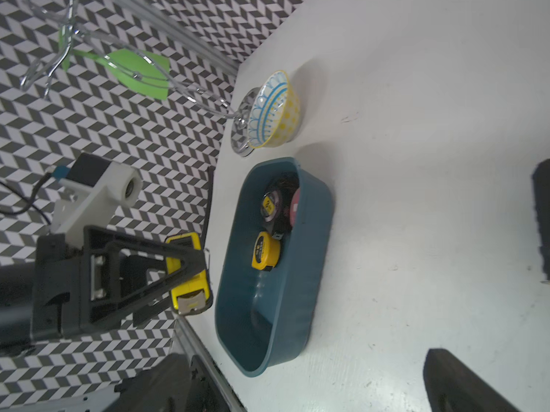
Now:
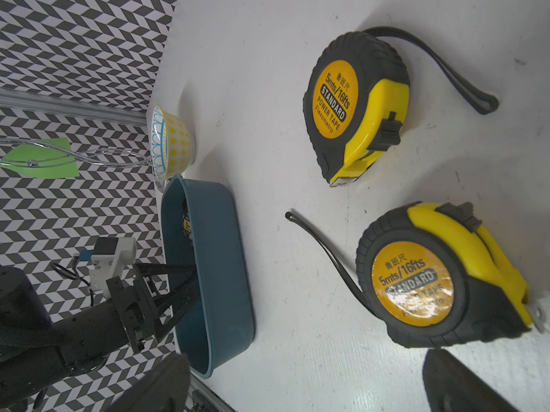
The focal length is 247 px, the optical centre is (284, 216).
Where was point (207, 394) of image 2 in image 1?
[213, 371]
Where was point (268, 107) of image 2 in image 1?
[440, 136]
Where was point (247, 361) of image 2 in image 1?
[281, 371]
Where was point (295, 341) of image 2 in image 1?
[365, 393]
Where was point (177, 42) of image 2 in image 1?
[318, 11]
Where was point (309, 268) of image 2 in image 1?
[428, 335]
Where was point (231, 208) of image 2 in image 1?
[331, 215]
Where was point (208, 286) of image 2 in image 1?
[288, 289]
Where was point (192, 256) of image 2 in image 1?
[253, 235]
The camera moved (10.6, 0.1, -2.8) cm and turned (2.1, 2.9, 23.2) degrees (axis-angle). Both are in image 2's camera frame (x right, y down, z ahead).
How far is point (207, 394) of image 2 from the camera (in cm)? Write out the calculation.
Same point in image 1: (213, 371)
Lens distortion: small, but non-square pixels can throw off triangulation
Depth ~ 44.0 cm
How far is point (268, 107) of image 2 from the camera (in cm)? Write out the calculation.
Same point in image 1: (440, 136)
Lens distortion: small, but non-square pixels can throw off triangulation
Depth ~ 25.3 cm
